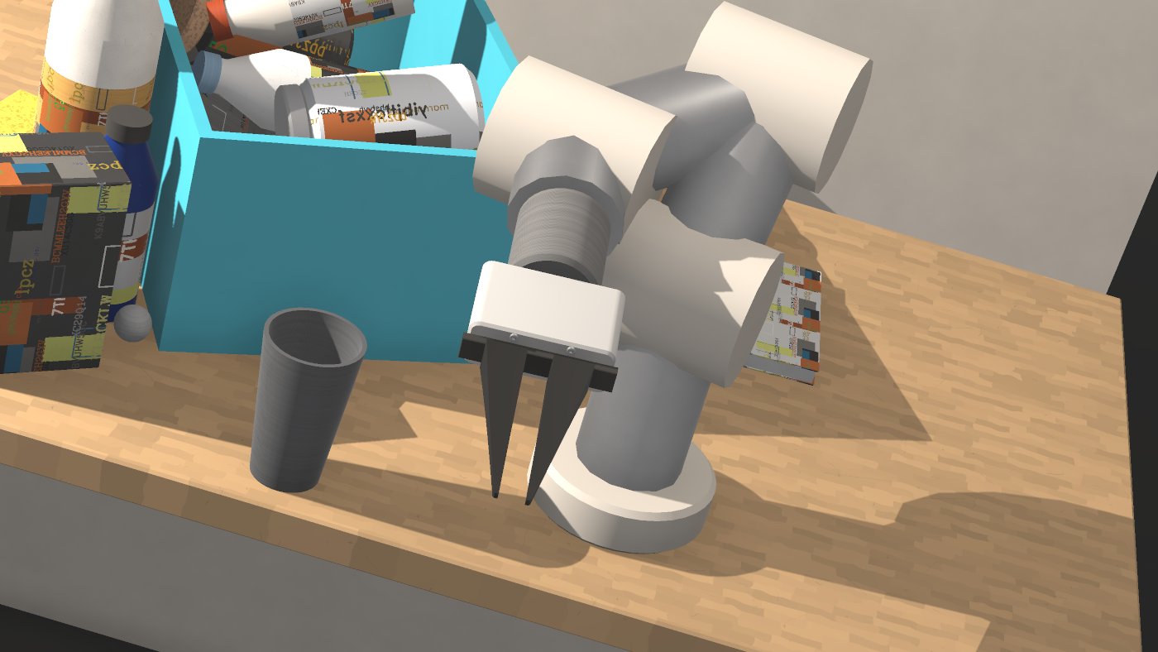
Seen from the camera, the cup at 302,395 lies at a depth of 1.62 m.
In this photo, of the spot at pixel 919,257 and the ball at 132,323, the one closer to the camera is the ball at 132,323.
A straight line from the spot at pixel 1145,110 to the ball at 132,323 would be 0.93 m long.
